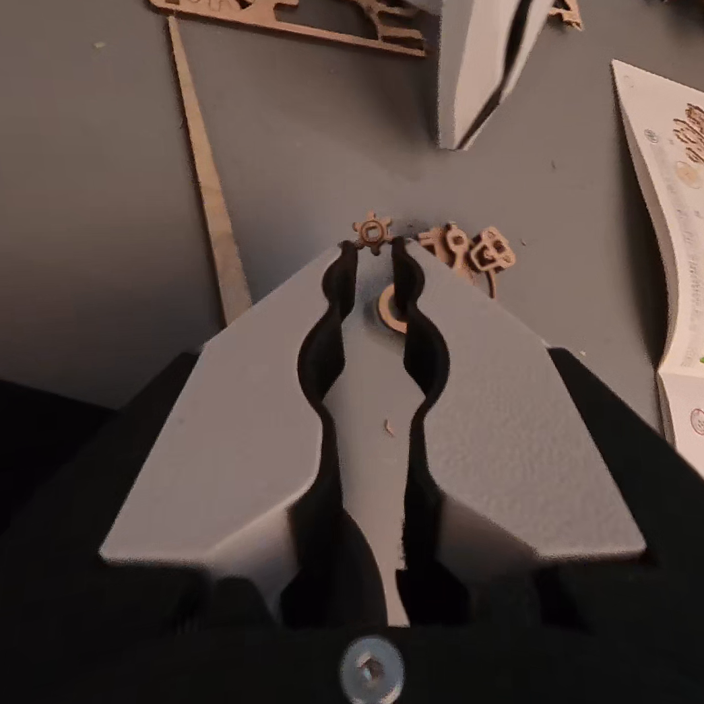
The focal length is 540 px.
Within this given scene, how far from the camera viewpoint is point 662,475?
0.07m

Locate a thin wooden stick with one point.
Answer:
(211, 193)

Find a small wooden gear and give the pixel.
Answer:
(373, 229)

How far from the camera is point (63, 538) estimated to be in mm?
71

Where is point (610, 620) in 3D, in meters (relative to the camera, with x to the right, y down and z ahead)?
(0.028, 0.028, 0.060)

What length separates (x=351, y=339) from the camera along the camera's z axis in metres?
0.17

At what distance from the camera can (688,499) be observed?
7.0cm

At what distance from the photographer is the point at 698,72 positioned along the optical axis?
260 mm

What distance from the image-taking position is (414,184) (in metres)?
0.19

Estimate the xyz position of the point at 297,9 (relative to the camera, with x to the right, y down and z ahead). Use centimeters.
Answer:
(-1.9, -12.6, 18.5)

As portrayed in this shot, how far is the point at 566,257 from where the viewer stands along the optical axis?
20.6 centimetres

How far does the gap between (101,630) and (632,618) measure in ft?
0.18

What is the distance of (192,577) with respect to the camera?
0.220 ft
